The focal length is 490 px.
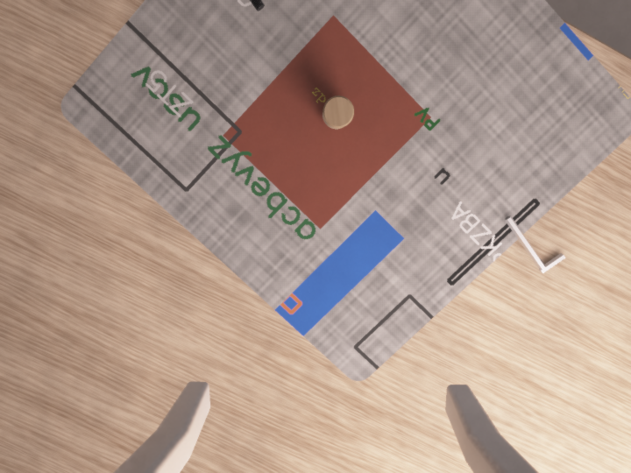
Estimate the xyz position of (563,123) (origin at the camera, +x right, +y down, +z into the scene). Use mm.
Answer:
(214, -97, 422)

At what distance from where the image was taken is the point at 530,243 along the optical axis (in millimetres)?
443

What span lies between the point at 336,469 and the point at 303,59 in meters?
0.391

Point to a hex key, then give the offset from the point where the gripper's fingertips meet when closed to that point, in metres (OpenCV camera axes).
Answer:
(531,250), offset (0.190, -0.034, 0.298)

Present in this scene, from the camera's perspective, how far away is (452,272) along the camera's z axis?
1.471 feet

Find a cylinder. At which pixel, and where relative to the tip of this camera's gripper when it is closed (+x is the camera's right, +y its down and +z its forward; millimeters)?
[337,112], offset (14, -141, 235)

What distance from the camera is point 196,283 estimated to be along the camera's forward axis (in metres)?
0.453

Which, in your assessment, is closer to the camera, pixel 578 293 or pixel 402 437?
pixel 578 293

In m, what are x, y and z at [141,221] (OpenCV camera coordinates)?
(-0.157, -0.014, 0.442)

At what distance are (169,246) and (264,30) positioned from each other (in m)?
0.206

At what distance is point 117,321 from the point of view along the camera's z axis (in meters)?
0.461

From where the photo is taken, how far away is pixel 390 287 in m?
0.451

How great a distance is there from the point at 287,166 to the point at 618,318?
0.337m

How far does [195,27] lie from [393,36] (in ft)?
0.541

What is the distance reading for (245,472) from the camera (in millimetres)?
491

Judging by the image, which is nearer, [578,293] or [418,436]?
[578,293]

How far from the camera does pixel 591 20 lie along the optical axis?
3.698ft

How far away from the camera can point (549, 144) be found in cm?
42.5
